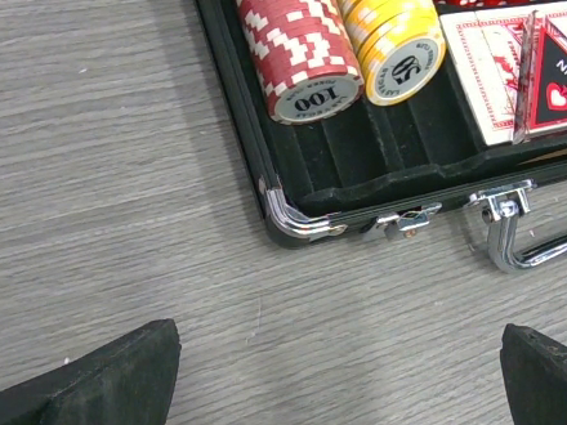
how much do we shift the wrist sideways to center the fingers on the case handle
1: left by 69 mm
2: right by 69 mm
2: right by 69 mm

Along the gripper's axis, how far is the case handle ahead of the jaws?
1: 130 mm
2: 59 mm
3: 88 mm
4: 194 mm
3: 88 mm

